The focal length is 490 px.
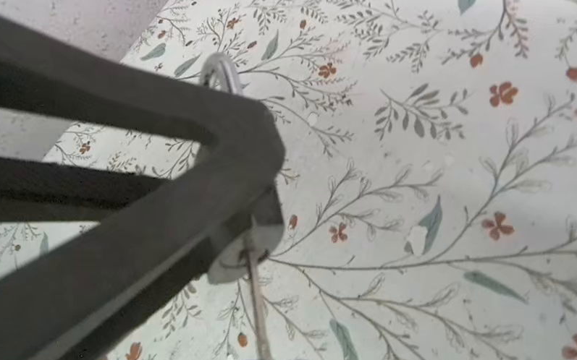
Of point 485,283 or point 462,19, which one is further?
point 462,19

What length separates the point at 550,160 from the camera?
25.9cm

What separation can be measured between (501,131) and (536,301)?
91 millimetres

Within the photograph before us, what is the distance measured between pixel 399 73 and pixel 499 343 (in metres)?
0.171

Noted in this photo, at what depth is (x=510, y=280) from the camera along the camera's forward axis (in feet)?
0.794

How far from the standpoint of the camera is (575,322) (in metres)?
0.223

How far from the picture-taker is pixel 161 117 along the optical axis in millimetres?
89

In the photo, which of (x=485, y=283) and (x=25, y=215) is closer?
(x=25, y=215)

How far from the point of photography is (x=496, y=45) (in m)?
0.307

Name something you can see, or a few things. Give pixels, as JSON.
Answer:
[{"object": "key", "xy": [258, 317]}]

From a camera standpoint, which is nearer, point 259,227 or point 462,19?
point 259,227

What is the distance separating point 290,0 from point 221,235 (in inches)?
14.41

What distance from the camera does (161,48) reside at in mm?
491

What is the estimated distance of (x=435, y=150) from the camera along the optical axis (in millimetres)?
292

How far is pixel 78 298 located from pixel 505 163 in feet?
0.823

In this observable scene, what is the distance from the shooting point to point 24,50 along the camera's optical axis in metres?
0.077

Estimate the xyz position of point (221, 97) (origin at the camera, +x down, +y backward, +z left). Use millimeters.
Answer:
(-16, -98, 14)

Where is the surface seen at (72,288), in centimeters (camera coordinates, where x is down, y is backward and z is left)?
(1.3, -6.7, 2.9)
